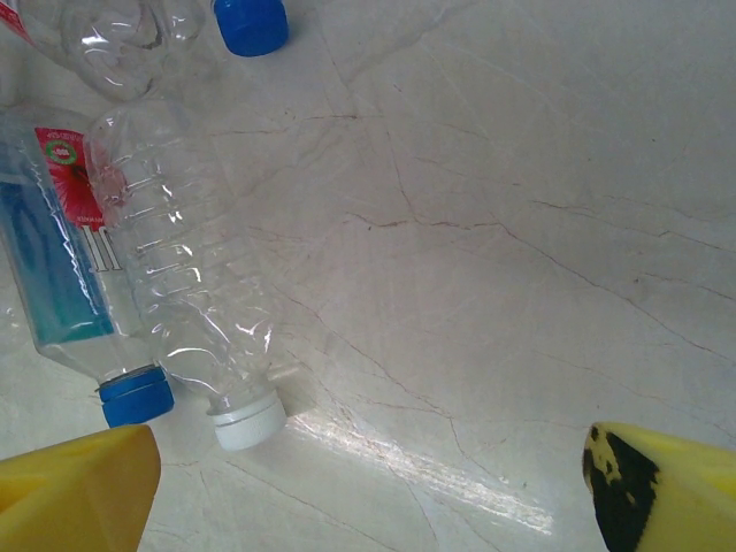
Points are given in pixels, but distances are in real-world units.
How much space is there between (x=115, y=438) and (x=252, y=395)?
0.120m

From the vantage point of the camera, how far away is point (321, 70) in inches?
8.44

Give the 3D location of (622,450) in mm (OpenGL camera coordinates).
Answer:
(46, -31, -80)

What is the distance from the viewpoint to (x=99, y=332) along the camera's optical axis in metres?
0.205

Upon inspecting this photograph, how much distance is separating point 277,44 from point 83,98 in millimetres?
137

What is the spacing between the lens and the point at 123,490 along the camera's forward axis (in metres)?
0.082

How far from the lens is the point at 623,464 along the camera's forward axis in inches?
3.13

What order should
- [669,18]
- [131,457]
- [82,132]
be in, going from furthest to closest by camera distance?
1. [82,132]
2. [669,18]
3. [131,457]

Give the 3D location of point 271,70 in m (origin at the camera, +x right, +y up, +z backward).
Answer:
(-0.045, 0.103, -0.223)

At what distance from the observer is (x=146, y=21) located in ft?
0.626

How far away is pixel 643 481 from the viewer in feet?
0.245

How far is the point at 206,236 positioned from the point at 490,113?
14.9 centimetres

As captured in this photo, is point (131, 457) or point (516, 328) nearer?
point (131, 457)

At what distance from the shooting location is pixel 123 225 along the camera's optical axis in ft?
0.632

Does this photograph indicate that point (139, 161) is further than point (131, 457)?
Yes

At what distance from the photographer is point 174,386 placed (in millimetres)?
246

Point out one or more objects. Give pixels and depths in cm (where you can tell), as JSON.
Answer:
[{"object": "blue-labelled bottle", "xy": [52, 276], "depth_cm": 20.3}, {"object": "clear white-capped bottle", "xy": [190, 265]}]

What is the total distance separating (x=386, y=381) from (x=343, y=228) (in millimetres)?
73
